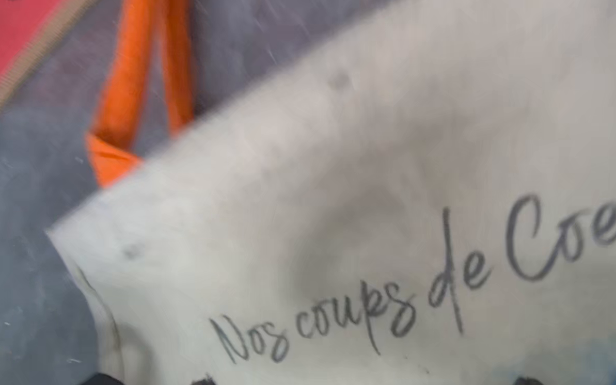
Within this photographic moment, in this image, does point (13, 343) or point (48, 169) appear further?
point (13, 343)

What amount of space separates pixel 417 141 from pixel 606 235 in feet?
0.192

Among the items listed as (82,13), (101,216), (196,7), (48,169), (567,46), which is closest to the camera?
(567,46)

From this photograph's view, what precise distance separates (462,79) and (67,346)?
0.955ft

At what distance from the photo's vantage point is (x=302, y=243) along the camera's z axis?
128mm

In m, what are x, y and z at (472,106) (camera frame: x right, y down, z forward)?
(0.048, -0.023, 0.095)

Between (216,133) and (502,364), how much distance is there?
0.118m

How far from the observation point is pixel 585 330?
8.9cm

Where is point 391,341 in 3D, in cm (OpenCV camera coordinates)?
(3.0, 4.9, 11.7)

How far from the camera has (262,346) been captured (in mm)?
144

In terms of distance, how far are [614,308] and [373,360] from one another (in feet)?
0.254

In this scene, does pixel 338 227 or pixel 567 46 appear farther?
pixel 338 227

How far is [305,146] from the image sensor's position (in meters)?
0.116

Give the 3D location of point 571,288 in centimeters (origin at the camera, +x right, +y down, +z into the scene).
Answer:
(7.7, 2.6, 8.9)

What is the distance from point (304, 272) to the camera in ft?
0.428

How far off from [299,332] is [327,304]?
0.017 meters

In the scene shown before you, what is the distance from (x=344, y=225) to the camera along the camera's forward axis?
0.395ft

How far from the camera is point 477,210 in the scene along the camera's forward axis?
9.9cm

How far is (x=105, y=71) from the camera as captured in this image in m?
0.236

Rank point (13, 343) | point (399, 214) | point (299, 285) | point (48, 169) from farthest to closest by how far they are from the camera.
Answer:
point (13, 343) > point (48, 169) > point (299, 285) > point (399, 214)

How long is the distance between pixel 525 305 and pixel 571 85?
6.0cm

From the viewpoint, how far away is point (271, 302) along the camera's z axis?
0.139m

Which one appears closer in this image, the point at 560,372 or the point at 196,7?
the point at 560,372
